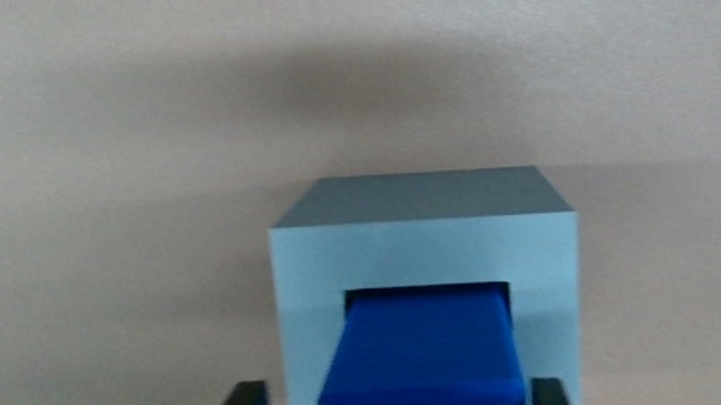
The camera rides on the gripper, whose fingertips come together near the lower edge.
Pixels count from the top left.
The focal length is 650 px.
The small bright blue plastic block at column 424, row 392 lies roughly 13 millimeters from the fingertips.
